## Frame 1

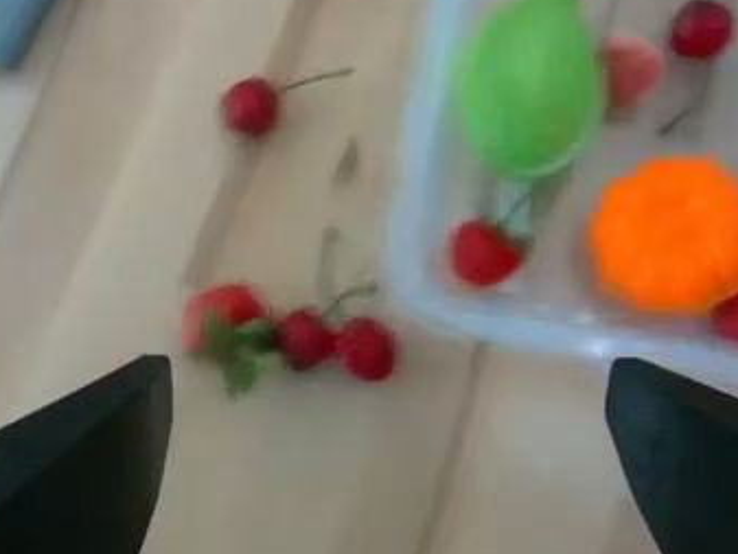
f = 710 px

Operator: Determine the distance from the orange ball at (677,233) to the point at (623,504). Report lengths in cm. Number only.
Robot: 9.4
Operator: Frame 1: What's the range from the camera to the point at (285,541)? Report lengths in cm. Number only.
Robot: 25.3
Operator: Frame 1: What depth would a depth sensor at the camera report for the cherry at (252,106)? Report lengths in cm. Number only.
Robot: 27.9
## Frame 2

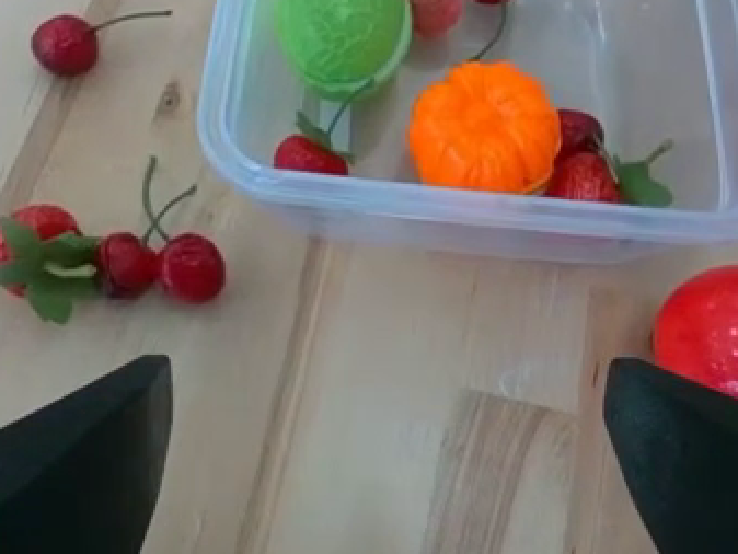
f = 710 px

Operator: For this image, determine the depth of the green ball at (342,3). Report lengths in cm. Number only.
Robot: 23.8
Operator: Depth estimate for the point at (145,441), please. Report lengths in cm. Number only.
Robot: 9.2
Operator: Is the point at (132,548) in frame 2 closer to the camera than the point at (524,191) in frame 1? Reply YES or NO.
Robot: YES
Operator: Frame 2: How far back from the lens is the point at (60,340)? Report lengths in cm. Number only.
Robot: 23.6
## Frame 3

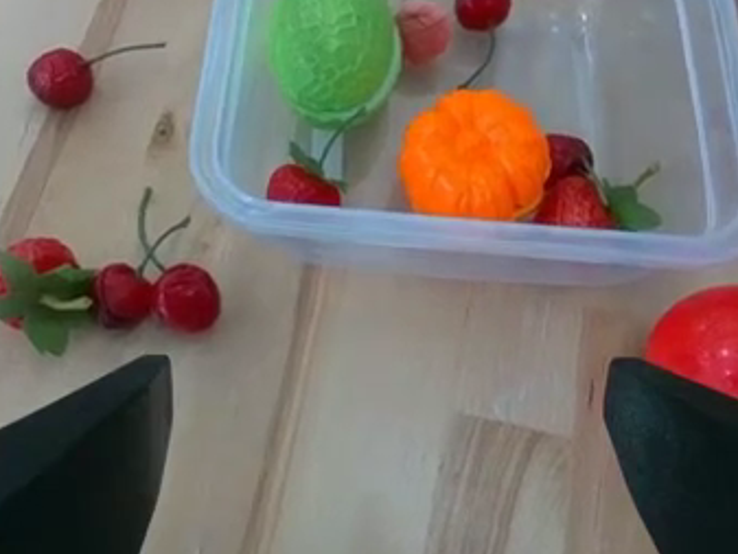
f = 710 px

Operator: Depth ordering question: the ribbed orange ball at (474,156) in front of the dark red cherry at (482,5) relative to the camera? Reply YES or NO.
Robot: YES
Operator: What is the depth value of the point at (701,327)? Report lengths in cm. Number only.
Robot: 22.5
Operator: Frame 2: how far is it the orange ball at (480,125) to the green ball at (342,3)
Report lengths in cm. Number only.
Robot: 6.3
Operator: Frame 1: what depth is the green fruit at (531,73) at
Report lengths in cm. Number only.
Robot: 23.5
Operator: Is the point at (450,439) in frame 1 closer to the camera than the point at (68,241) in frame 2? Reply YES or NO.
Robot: NO
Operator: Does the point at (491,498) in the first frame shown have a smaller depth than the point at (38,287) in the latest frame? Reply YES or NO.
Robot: NO
